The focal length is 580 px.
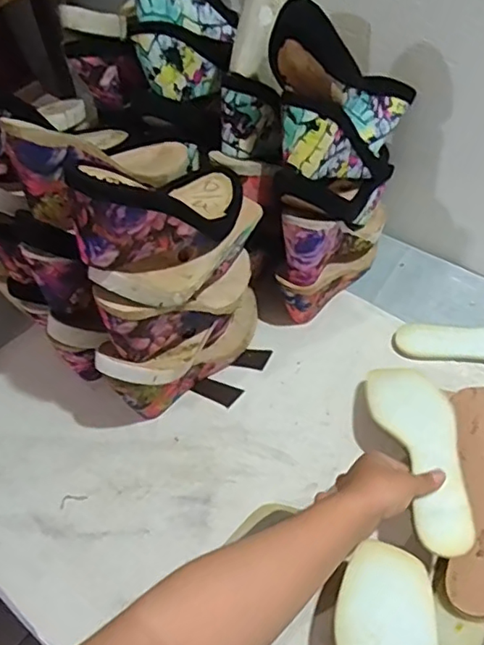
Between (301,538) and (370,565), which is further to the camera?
(370,565)

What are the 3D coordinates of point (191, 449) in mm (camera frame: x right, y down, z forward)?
(-59, 149, 667)

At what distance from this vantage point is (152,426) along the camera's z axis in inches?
27.04

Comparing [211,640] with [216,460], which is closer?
[211,640]

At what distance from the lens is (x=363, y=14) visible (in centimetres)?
68.3

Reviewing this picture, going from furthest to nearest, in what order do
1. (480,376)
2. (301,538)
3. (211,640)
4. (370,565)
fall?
(480,376) > (370,565) > (301,538) > (211,640)

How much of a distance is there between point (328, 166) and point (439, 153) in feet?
0.615

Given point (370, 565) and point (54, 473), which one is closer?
point (370, 565)

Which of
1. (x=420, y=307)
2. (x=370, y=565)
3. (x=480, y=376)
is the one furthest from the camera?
(x=420, y=307)

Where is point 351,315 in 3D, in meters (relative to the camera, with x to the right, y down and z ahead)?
(0.148, -0.010, 0.783)

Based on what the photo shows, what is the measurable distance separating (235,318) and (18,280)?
10.46 inches

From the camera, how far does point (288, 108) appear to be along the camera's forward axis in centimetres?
58.8

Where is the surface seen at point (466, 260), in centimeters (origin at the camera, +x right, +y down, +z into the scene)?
(31.3, -8.6, 80.9)

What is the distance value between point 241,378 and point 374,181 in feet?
0.959

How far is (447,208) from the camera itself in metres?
0.771

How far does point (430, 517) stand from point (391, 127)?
0.431 metres

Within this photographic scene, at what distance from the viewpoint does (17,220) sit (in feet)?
1.925

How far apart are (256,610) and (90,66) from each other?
60.4 cm

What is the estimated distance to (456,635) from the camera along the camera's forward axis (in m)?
0.502

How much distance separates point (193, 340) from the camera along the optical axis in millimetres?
652

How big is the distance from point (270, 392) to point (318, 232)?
0.206 meters

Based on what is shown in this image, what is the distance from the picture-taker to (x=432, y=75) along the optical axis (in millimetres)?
671

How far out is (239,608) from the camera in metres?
0.365
